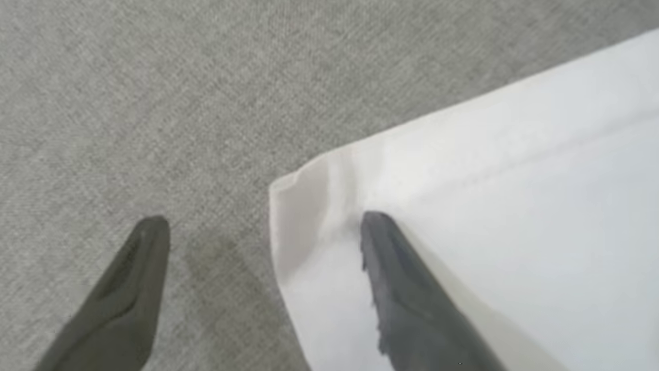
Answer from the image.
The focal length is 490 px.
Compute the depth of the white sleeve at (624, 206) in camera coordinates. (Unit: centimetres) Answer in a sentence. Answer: The depth of the white sleeve at (624, 206) is 9.9 cm.
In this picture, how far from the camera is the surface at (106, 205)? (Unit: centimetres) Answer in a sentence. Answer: The surface at (106, 205) sits 11.0 cm from the camera.
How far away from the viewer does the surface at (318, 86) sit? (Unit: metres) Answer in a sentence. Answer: From the lens, the surface at (318, 86) is about 0.112 m away.
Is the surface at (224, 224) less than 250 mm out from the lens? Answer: yes
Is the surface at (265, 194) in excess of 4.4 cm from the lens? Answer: yes
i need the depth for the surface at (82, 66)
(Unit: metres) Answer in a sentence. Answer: Along the camera's viewing axis, the surface at (82, 66) is 0.123 m out.
